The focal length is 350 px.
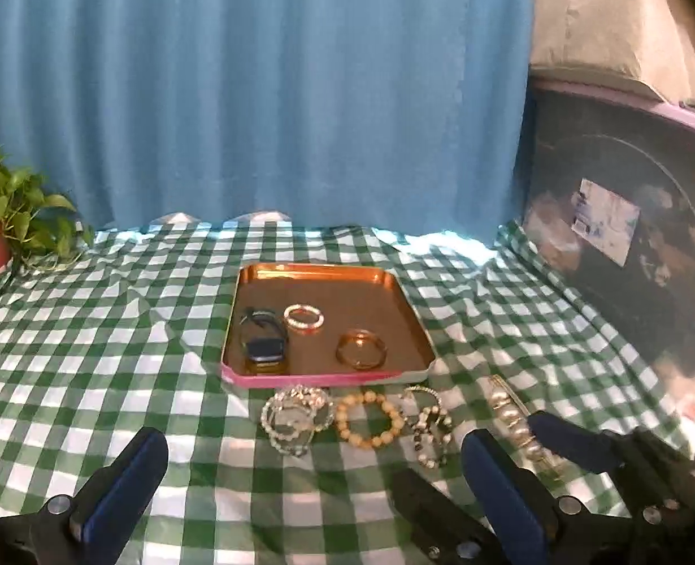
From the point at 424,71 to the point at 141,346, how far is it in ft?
2.165

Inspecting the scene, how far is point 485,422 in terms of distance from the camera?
33.8cm

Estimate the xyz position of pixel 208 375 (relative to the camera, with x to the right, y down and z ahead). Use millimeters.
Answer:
(-153, 101, 353)

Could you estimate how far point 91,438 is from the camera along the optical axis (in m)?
0.254

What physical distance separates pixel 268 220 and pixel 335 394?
1.710ft

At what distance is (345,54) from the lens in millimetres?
544

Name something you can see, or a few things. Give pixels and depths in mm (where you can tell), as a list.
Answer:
- crystal bracelet [296, 419]
- red-and-white bead ring [304, 316]
- black-and-white bracelet [430, 426]
- dark watch [262, 340]: 398 mm
- pearl pin [509, 417]: 342 mm
- blue curtain [255, 86]: 598 mm

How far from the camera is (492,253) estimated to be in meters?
0.769

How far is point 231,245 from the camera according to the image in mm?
656

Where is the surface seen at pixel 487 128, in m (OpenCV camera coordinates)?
(0.298, -0.328, 0.640)

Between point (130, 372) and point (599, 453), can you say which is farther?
point (130, 372)

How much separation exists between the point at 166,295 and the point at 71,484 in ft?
1.057

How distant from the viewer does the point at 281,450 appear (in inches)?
11.34

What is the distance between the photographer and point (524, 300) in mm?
602

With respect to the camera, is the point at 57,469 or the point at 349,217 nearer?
the point at 57,469

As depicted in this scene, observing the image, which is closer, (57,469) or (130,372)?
(57,469)

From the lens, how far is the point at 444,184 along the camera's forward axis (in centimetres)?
68.5
